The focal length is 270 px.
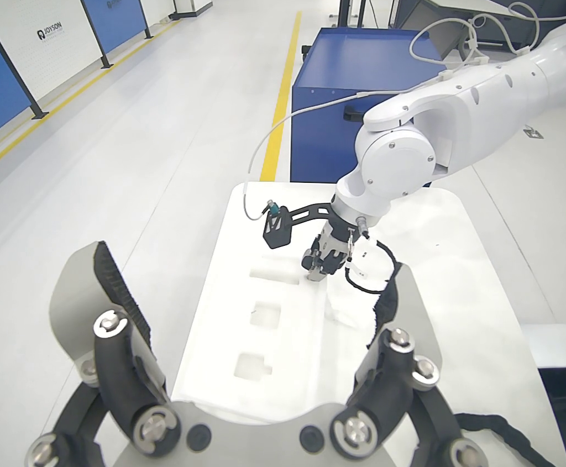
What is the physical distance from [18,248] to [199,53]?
10.997 feet

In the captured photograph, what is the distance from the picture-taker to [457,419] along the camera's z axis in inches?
14.63

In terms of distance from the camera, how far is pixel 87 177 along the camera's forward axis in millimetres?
1784

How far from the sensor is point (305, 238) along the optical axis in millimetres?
624

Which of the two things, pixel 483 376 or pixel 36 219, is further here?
pixel 36 219

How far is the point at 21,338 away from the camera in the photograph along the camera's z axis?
1.01m

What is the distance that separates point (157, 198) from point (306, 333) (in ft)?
4.99

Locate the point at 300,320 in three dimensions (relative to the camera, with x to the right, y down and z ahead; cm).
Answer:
(3.0, 15.0, 45.1)

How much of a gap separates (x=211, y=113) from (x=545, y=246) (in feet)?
8.16

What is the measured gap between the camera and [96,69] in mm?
3396

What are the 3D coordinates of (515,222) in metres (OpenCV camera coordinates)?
(1.263, -0.058, 1.492)

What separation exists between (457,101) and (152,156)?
207.3cm

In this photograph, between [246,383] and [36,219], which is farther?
[36,219]

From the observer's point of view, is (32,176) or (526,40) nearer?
(32,176)

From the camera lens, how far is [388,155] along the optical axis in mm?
296

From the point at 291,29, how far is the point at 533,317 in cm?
460.9

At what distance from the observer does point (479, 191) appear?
65.53 inches

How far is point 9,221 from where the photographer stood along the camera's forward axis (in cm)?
149.9

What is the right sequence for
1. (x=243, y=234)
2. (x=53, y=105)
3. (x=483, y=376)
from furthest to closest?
(x=53, y=105)
(x=243, y=234)
(x=483, y=376)

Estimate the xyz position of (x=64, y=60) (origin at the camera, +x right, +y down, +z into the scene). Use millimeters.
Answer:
(-2475, -1991, 2758)

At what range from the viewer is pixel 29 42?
2.30 metres

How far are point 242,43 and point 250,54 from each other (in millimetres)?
528

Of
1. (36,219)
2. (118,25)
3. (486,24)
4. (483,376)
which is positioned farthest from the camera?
(118,25)
